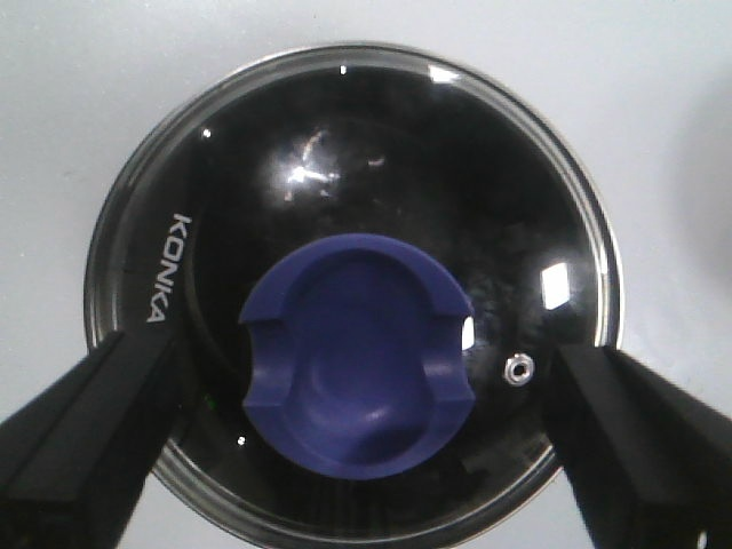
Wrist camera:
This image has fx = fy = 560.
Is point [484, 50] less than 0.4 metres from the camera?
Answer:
Yes.
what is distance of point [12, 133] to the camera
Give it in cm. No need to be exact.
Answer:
26 centimetres.
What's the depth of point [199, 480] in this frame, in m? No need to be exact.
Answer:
0.19 metres.
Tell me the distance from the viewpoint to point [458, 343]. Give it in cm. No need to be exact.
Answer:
14 centimetres.
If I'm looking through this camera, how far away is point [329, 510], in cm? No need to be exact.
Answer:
19 centimetres.
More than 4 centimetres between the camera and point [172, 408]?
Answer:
Yes.
